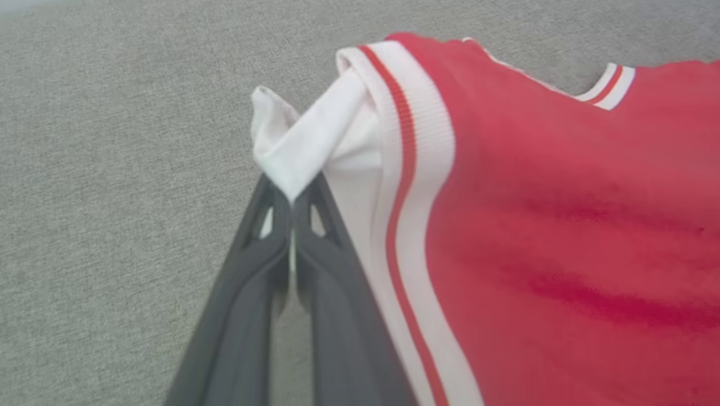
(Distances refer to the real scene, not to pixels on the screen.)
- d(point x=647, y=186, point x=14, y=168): 311 mm
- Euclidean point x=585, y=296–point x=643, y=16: 217 mm
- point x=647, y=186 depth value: 218 mm
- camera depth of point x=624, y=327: 212 mm
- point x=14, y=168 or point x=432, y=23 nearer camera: point x=14, y=168
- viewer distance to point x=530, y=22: 298 mm
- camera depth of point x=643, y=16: 311 mm
